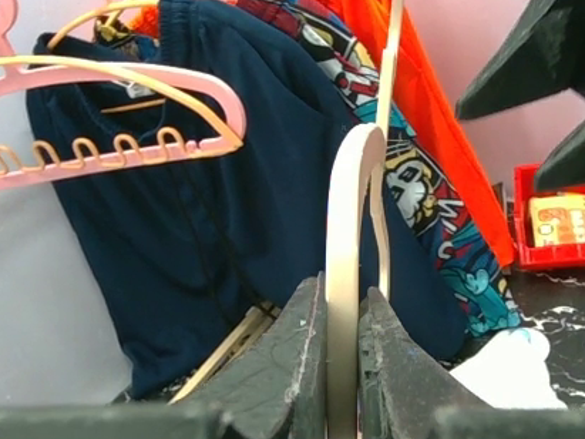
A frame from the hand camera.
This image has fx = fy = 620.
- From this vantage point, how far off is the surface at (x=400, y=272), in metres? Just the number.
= 0.701
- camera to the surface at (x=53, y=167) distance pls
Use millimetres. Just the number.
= 653
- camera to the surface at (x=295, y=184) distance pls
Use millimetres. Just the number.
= 681
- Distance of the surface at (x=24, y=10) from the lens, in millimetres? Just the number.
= 715
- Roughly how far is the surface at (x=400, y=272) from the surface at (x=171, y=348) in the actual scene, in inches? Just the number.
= 14.6
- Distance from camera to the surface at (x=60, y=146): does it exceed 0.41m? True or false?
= true
